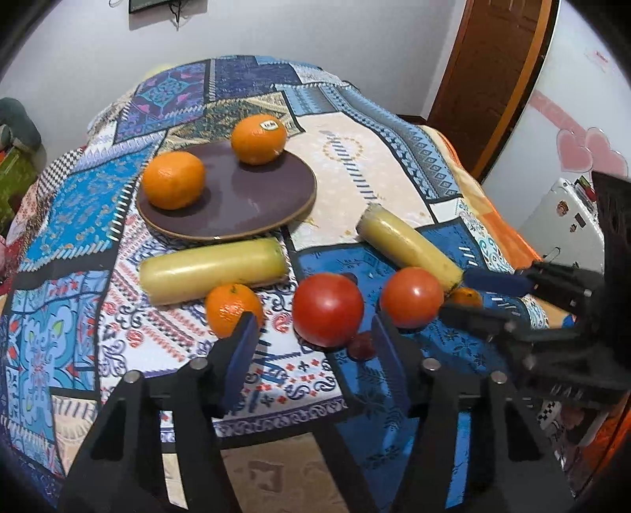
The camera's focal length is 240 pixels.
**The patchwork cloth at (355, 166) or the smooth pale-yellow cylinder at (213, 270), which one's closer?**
smooth pale-yellow cylinder

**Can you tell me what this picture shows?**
Black robot grippers reach over a patchwork-patterned cloth holding oranges, tomatoes, two pale green cylindrical objects and a dark plate, with a wooden door in the background.

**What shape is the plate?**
The plate is round.

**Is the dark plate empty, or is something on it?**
It is not empty, as two oranges are sitting on it.

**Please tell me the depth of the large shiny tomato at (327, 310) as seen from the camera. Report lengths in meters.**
0.133

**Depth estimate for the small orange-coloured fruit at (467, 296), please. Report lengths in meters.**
0.176

